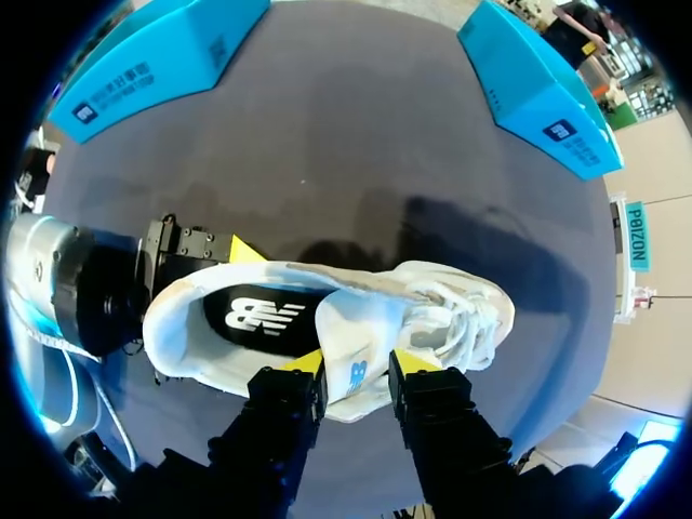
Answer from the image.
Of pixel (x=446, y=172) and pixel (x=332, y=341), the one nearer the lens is pixel (x=332, y=341).
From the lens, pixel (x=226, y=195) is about 18 centimeters away.
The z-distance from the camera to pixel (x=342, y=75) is 21 centimeters.
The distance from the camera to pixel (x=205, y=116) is 18 centimeters.
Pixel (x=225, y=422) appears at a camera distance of 17 centimeters.
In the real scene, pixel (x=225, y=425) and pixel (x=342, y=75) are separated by 44 centimeters, point to point.
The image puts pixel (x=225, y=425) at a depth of 17 centimeters.
